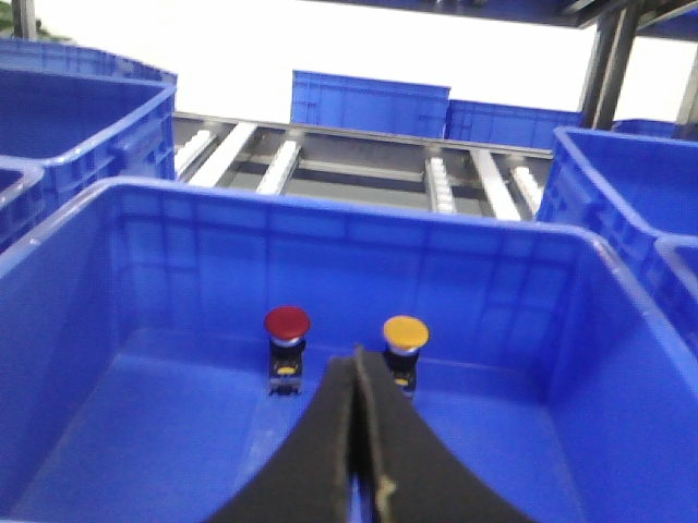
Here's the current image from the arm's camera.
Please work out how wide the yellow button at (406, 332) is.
3.6 cm
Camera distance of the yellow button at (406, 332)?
43.1 cm
